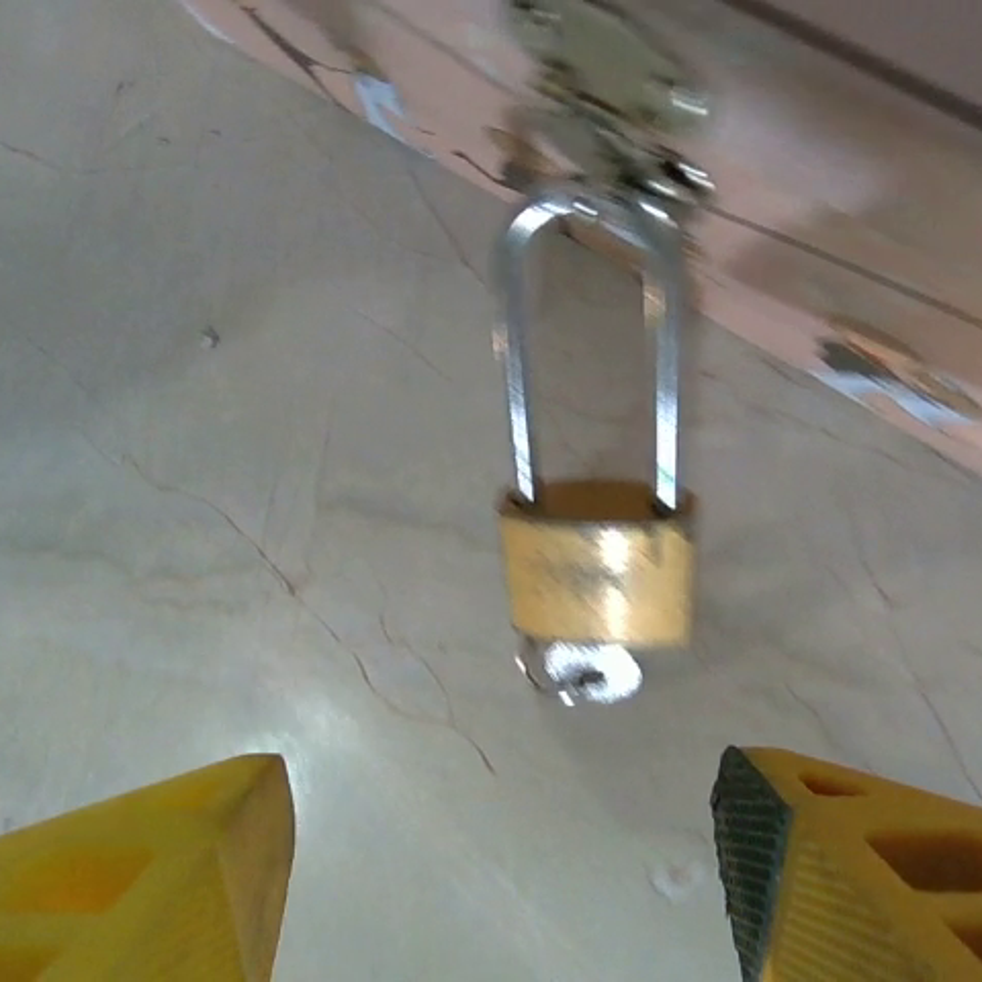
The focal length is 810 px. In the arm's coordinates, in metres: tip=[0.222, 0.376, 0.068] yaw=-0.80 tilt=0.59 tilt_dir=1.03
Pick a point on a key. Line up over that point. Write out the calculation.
Key: pixel (586, 672)
Spot straight below the gripper: (554, 717)
Gap right in the picture ≈ 0.006 m
Gap up in the picture ≈ 0.009 m
Picture right, in the arm's axes = (cos(yaw), sin(yaw)) = (cos(-0.80), sin(-0.80)) = (0.697, -0.717)
Picture up, in the arm's axes = (-sin(yaw), cos(yaw)) = (0.717, 0.697)
Move = gap right × picture right + gap up × picture up = 0.006 × (0.697, -0.717) + 0.009 × (0.717, 0.697) = (0.011, 0.002) m
Goal = tip + move = (0.222, 0.376) + (0.011, 0.002) = (0.233, 0.378) m
Distance to move = √(0.011² + 0.002²) = 0.011 m
Lined up already (within 0.02 m)? 0.011 < 0.02, so yes
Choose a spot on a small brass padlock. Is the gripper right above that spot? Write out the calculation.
Small brass padlock: pixel (596, 579)
Spot straight below the gripper: (554, 717)
Gap right in the picture ≈ 0.010 m
Gap up in the picture ≈ 0.026 m
Picture right, in the arm's axes = (cos(yaw), sin(yaw)) = (cos(-0.80), sin(-0.80)) = (0.697, -0.717)
Picture up, in the arm's axes = (-sin(yaw), cos(yaw)) = (0.717, 0.697)
Move = gap right × picture right + gap up × picture up = 0.010 × (0.697, -0.717) + 0.026 × (0.717, 0.697) = (0.026, 0.011) m
Goal = tip + move = (0.222, 0.376) + (0.026, 0.011) = (0.248, 0.387) m
Distance to move = √(0.026² + 0.011²) = 0.028 m
Lined up (within 0.02 m)? 0.028 ≥ 0.02, so no
